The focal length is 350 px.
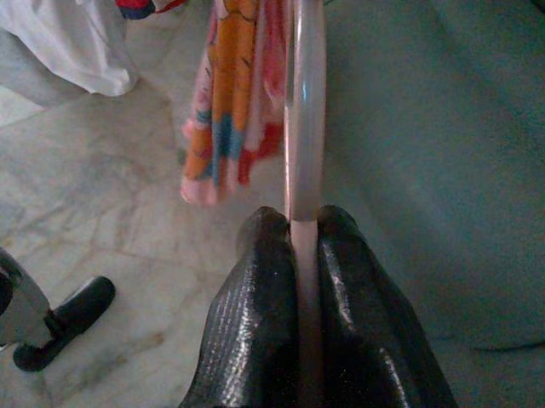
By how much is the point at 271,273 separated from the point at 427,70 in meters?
0.458

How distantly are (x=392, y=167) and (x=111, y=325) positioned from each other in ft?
1.876

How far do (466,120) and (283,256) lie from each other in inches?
16.83

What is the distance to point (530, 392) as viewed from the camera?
1.150 ft

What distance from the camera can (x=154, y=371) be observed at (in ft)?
2.033

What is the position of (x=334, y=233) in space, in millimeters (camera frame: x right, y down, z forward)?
(13, 7, 74)

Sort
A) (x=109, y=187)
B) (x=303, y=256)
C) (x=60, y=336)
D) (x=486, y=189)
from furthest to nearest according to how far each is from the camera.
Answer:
(x=109, y=187), (x=60, y=336), (x=486, y=189), (x=303, y=256)

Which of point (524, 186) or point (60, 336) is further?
point (60, 336)

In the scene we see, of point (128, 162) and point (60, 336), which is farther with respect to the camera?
point (128, 162)

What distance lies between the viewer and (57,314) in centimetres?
61.2

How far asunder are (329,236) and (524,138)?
478 mm

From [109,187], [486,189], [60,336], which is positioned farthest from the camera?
[109,187]

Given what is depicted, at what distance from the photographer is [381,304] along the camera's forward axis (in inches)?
2.33

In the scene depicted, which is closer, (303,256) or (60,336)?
(303,256)

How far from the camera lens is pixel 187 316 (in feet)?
2.184

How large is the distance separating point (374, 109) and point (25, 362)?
2.263 ft

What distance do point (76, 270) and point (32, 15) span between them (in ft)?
1.673

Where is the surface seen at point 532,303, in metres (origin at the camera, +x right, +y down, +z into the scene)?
(0.261, 0.104, 0.340)

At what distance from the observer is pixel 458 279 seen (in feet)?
1.272

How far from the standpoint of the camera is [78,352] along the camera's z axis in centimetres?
61.5

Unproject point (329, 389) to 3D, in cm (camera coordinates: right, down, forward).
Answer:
(1.1, 3.6, 6.5)

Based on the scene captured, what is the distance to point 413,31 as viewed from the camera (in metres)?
0.465

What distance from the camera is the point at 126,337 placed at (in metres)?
0.636
